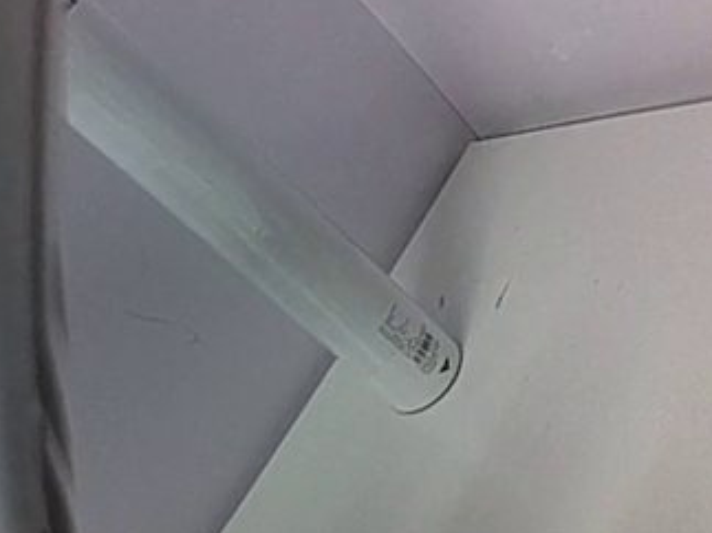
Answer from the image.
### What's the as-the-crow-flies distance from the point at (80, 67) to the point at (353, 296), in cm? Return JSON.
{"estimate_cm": 22.0}

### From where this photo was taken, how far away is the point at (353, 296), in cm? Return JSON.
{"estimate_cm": 48.5}

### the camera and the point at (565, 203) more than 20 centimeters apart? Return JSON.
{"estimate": true}

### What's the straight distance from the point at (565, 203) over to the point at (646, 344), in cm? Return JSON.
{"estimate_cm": 17.6}

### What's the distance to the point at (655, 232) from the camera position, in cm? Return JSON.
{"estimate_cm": 48.5}

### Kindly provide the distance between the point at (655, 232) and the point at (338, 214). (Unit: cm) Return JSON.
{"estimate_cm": 29.1}

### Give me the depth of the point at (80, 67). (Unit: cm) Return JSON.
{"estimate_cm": 38.5}

